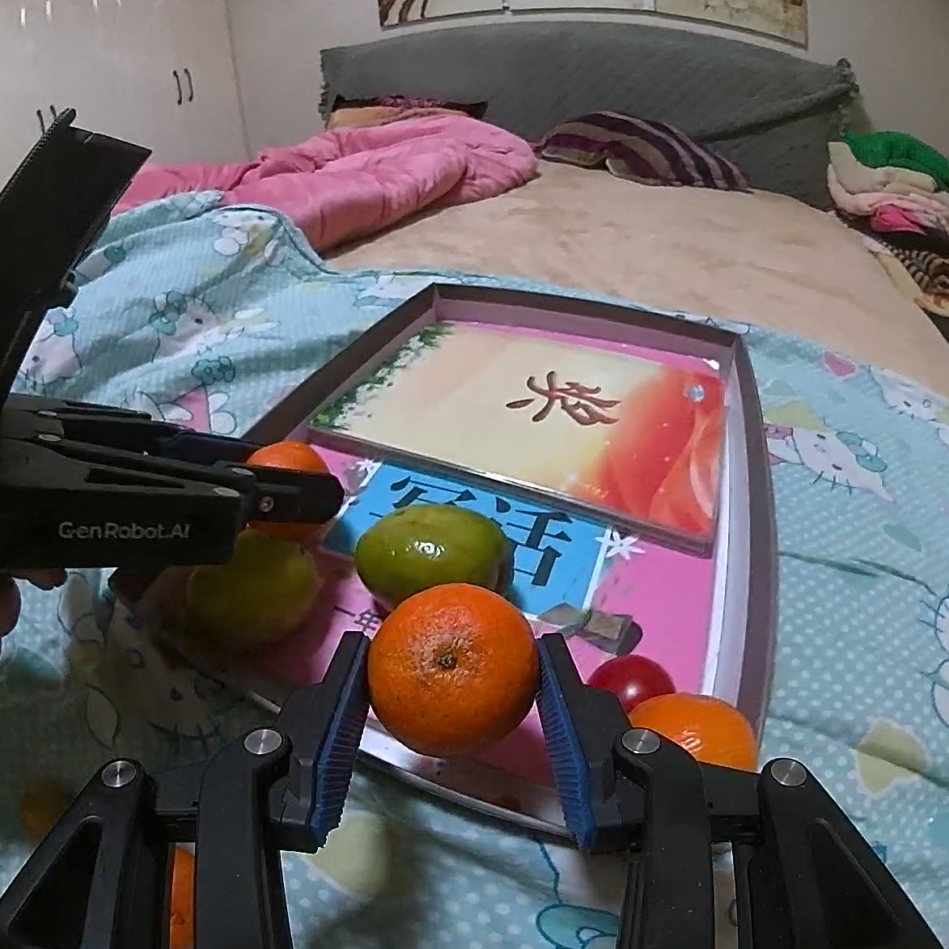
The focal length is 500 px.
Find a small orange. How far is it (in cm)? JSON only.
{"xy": [455, 655], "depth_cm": 9.8}
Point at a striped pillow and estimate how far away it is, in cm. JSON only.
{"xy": [644, 151], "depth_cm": 98.0}
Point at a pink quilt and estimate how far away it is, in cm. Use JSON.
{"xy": [343, 184], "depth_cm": 54.3}
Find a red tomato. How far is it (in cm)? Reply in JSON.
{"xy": [630, 677], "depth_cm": 13.1}
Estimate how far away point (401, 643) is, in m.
0.10
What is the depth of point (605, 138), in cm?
105.1
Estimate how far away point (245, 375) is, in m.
0.29
